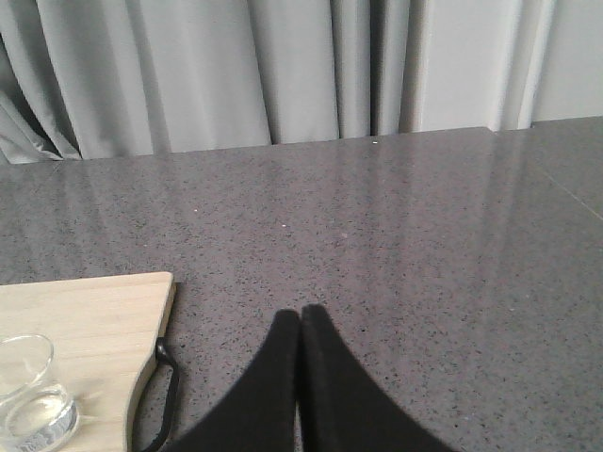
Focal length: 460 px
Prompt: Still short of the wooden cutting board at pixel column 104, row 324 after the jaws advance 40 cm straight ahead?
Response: Nope

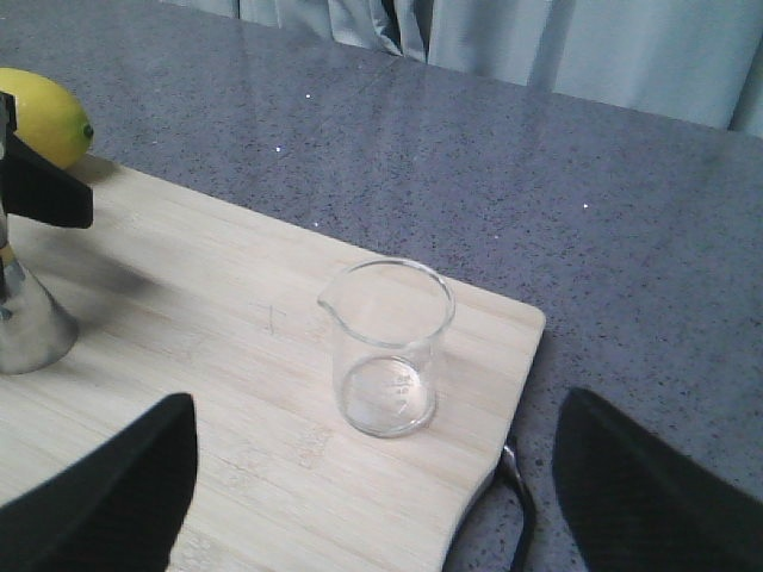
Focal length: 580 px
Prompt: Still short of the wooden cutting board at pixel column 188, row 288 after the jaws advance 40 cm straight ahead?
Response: Nope

